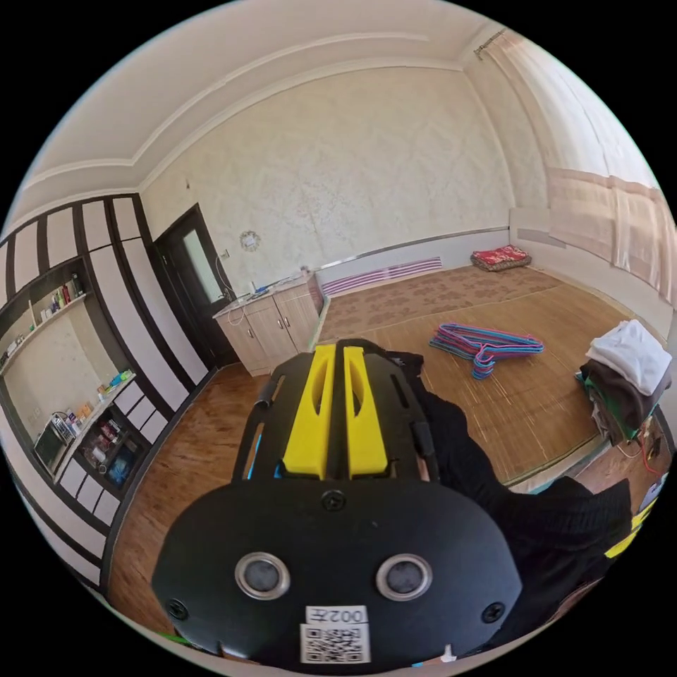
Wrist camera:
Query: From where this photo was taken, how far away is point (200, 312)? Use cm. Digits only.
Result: 233.1
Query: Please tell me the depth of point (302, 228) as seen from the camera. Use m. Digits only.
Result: 1.727
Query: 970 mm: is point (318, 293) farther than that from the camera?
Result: Yep.
